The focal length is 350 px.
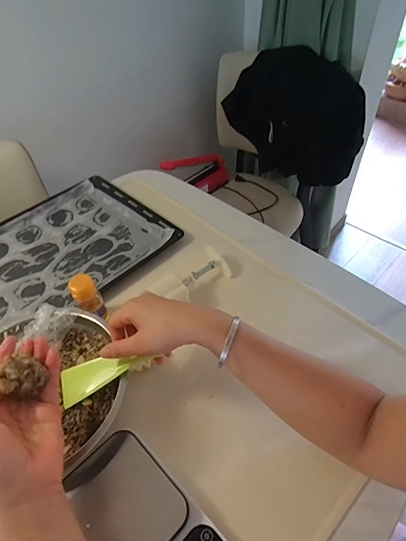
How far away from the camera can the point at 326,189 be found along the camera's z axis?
45.05 inches

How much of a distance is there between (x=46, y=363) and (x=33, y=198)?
0.637 m

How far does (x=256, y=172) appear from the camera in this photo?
1340mm

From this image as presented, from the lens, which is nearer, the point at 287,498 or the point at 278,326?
the point at 287,498

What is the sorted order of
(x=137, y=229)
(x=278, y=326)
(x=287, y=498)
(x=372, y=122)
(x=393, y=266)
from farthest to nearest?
(x=372, y=122), (x=393, y=266), (x=137, y=229), (x=278, y=326), (x=287, y=498)

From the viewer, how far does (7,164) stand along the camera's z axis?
2.646 ft

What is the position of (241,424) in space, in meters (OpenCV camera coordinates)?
(0.048, 0.191, 0.437)

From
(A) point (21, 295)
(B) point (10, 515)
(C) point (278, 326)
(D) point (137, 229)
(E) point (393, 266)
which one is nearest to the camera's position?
(B) point (10, 515)

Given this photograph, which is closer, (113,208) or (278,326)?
(278,326)

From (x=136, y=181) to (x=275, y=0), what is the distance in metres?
0.876

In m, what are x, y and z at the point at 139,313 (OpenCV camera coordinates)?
(-0.070, 0.047, 0.389)

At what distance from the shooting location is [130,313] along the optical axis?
395mm

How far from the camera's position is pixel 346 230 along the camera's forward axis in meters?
1.518

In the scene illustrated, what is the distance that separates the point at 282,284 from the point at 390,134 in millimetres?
1726

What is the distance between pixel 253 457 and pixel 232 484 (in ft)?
0.124

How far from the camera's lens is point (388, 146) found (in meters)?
1.801

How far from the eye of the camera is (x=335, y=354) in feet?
1.628

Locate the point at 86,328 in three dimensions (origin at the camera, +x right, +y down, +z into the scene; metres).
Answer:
(-0.161, 0.080, 0.488)

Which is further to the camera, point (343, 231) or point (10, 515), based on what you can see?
point (343, 231)

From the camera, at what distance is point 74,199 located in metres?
0.771

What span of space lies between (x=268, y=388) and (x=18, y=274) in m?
0.489

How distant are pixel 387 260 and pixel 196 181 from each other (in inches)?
31.79

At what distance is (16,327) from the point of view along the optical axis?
475 mm
